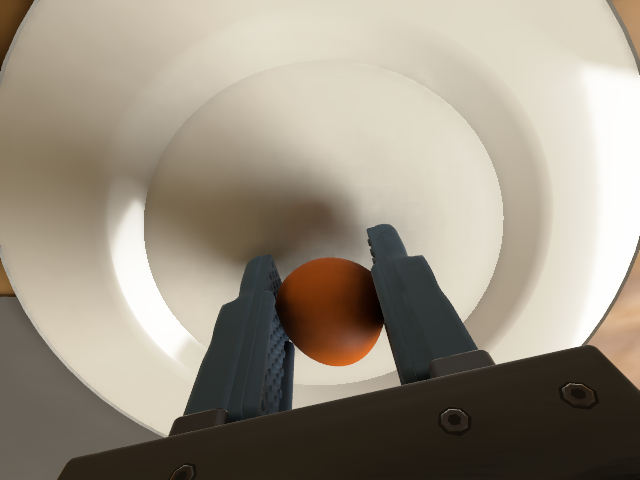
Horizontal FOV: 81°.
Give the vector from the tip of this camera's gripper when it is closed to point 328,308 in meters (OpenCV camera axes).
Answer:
(0.000, 0.010, -0.033)

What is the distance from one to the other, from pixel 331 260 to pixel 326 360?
3.4 cm

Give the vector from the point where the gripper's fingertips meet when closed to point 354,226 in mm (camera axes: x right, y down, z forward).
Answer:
(12, -18, 10)

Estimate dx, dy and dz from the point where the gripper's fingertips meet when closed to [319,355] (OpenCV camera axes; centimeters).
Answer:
(-0.3, 2.6, -2.8)

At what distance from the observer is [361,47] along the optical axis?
0.130m

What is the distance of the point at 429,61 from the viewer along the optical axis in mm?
131

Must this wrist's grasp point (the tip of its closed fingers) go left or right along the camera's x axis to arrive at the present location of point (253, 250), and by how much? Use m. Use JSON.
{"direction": "left", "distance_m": 0.032}

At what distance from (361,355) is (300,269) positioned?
3.6cm

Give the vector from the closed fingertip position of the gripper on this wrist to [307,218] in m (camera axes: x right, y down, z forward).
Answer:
(-0.008, -0.021, 0.008)

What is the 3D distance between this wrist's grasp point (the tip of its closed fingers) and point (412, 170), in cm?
5.3

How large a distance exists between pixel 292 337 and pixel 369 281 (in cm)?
3.3

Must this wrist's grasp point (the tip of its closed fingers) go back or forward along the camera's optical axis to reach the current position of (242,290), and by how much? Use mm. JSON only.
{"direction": "back", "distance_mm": 24}

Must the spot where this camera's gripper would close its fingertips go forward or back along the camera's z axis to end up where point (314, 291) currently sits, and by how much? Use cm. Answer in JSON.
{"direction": "back", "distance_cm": 3.0}

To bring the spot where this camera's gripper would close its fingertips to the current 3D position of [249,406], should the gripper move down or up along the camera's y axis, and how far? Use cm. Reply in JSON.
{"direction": "down", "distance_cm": 2.5}

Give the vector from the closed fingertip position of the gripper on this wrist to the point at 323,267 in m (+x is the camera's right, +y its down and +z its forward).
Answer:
(-0.002, -0.003, -0.022)

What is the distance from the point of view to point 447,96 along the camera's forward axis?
0.140 m

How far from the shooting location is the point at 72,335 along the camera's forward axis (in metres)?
0.169

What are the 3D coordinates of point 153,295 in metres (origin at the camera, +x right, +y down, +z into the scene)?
(-0.076, 0.025, 0.173)

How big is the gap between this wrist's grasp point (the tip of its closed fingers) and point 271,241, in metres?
0.030

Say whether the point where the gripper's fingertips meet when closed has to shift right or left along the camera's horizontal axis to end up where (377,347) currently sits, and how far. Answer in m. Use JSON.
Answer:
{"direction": "right", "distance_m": 0.027}
